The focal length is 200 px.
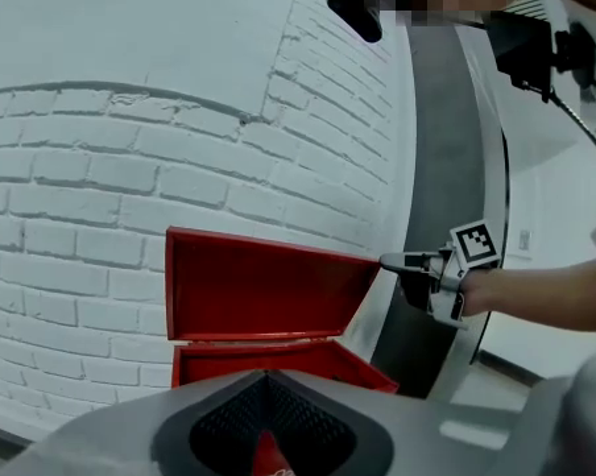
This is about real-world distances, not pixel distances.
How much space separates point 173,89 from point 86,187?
0.23 meters

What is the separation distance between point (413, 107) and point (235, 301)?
0.74m

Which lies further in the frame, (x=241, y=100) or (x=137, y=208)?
(x=241, y=100)

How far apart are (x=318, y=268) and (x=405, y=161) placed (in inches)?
17.81

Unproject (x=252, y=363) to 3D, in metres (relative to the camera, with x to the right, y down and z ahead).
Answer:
(-0.066, 0.200, 0.273)

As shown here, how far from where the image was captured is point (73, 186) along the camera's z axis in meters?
0.20

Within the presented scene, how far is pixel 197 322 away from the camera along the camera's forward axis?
0.817ft

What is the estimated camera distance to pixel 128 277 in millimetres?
250

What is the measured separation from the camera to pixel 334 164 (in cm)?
44.6

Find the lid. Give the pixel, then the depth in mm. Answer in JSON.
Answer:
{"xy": [265, 290], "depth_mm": 281}

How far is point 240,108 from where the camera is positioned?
0.33 metres

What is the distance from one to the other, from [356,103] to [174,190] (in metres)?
0.48

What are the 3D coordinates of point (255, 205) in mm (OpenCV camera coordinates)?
(-77, -62, 360)

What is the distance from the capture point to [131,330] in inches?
9.79

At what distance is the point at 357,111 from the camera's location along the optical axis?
1.574 feet

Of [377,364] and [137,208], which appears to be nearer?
[137,208]

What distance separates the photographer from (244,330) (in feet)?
0.95

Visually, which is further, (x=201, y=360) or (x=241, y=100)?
(x=241, y=100)
